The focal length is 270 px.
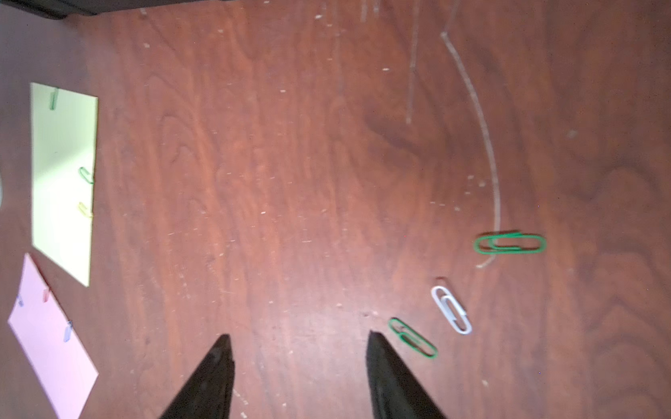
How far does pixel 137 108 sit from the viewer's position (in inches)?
8.85

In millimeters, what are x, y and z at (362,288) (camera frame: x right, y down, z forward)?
(15, 45, 172)

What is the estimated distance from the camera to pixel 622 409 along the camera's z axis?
13.9 cm

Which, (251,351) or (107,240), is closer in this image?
(251,351)

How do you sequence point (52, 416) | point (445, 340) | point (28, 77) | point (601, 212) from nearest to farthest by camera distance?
point (601, 212) < point (445, 340) < point (28, 77) < point (52, 416)

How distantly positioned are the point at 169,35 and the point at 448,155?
8.95 inches

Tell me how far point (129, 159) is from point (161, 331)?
15.9 centimetres

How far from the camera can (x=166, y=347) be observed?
0.249 metres

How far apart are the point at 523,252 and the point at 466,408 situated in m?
0.085

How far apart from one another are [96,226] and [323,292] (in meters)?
0.273

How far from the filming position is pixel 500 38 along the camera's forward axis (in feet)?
0.436

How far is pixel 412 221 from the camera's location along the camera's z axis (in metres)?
0.157

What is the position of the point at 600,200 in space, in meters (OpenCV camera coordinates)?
(0.112, -0.004, 0.131)

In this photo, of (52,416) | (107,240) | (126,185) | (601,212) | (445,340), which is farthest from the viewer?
(52,416)

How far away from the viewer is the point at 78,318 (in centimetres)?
30.5

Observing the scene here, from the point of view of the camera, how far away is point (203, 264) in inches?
8.58

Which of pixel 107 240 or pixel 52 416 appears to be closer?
pixel 107 240

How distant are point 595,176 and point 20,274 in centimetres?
63.8

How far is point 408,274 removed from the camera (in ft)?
0.530

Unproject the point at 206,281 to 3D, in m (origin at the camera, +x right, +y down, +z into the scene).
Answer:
(-0.110, 0.056, 0.219)

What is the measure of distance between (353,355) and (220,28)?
9.07 inches

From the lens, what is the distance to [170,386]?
0.253 m
